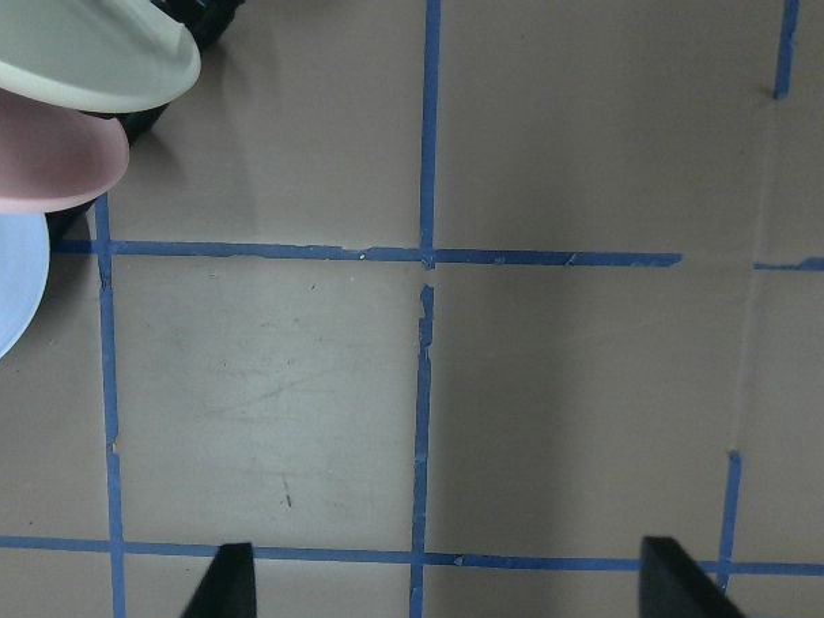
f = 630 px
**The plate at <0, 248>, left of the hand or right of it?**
Left.

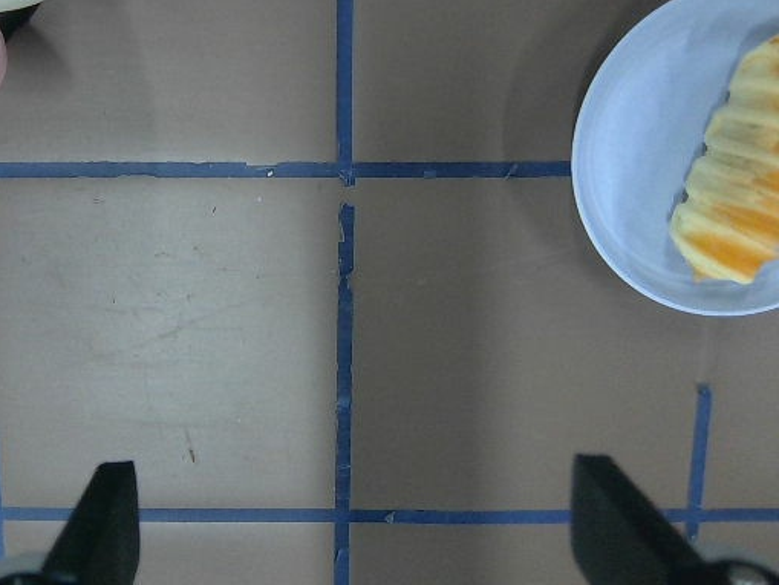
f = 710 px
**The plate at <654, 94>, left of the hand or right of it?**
Right.

